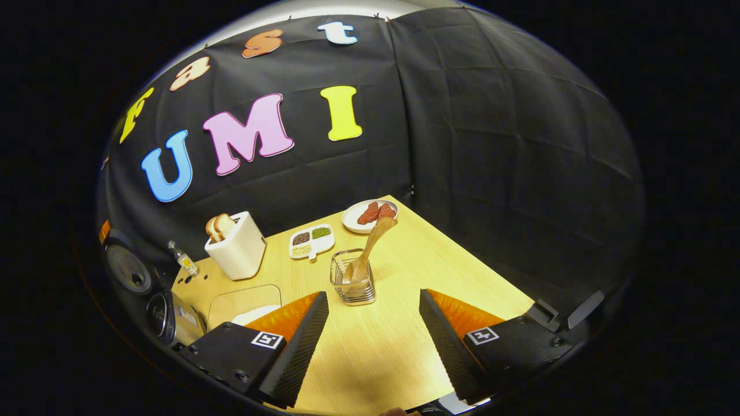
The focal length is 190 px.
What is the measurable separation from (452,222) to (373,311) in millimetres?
773

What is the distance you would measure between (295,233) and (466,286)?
1.903ft

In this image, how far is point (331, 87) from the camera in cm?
65.0

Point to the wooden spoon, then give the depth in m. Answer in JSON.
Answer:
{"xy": [367, 248], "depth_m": 0.310}

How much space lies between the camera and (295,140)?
680 mm

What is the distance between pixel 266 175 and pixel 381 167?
0.560 metres

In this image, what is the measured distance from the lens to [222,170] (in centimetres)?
55.6

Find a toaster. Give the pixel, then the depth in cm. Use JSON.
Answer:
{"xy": [237, 245], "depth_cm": 42.4}

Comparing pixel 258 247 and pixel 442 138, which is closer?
pixel 258 247

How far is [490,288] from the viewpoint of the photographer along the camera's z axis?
0.305m

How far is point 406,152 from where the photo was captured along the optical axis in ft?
3.200

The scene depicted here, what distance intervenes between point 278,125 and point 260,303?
72.8 cm

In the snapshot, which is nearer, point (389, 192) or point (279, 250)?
point (279, 250)

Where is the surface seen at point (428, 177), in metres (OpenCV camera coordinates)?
(0.308, -0.217, 0.964)

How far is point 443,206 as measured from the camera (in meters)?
0.955

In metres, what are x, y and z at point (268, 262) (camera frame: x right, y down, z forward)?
(-0.341, 0.187, 0.525)

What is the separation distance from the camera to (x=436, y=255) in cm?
44.0

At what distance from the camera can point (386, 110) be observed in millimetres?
823

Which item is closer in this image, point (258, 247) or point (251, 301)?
point (251, 301)

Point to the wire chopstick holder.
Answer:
(353, 289)
